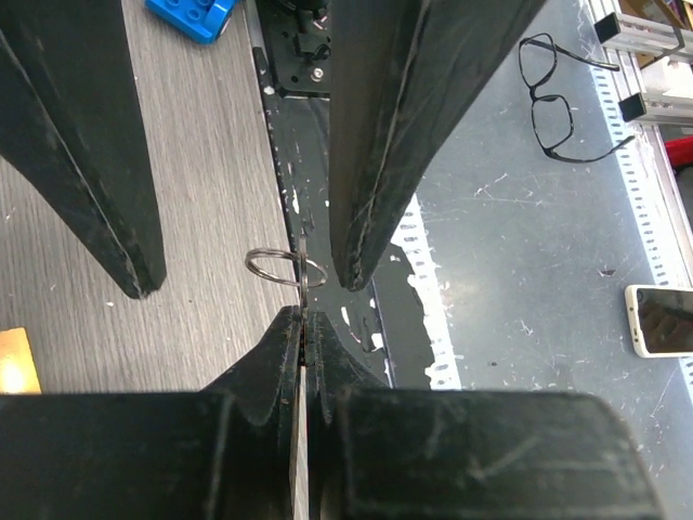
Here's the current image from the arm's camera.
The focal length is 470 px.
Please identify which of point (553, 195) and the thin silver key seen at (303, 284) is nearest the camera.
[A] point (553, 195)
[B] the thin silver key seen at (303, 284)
[B] the thin silver key seen at (303, 284)

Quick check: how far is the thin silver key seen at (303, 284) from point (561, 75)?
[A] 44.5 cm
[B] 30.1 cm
[A] 44.5 cm

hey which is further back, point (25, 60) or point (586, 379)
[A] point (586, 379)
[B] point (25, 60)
[A] point (586, 379)

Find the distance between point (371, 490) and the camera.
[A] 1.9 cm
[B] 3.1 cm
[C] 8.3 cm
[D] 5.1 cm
[B] 3.1 cm

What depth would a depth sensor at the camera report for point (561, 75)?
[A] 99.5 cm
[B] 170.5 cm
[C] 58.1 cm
[C] 58.1 cm

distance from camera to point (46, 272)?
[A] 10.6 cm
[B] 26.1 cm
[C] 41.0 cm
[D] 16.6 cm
[B] 26.1 cm

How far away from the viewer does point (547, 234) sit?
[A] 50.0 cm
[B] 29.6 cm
[A] 50.0 cm

